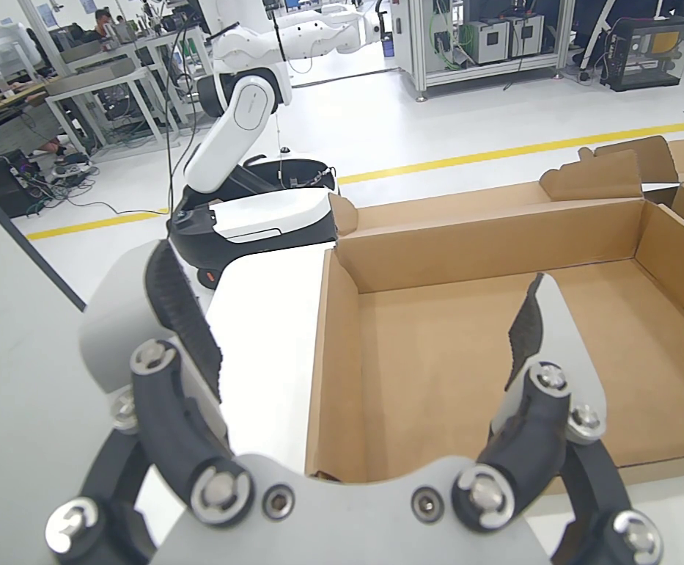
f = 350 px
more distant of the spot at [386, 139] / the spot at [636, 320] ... the spot at [386, 139]
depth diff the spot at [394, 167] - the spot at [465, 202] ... 1.57 meters
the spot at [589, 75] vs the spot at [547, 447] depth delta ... 2.50 meters
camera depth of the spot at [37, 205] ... 2.72 meters
